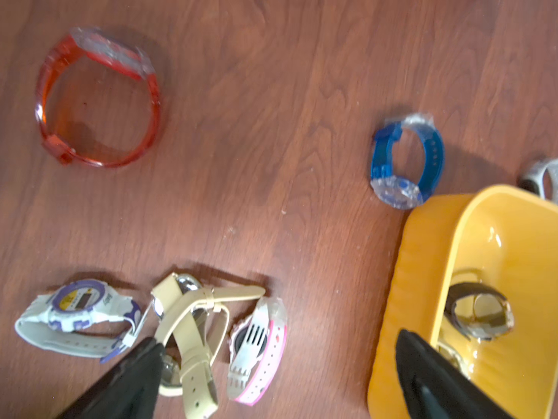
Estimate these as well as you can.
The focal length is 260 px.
Prompt: In the photo, is the blue watch at (403, 194) right or left of the white-purple watch at (86, 302)?
Response: right

Prompt: On screen, is the white-purple watch at (86, 302) positioned down or up compared with the blue watch at (403, 194)?
Response: down

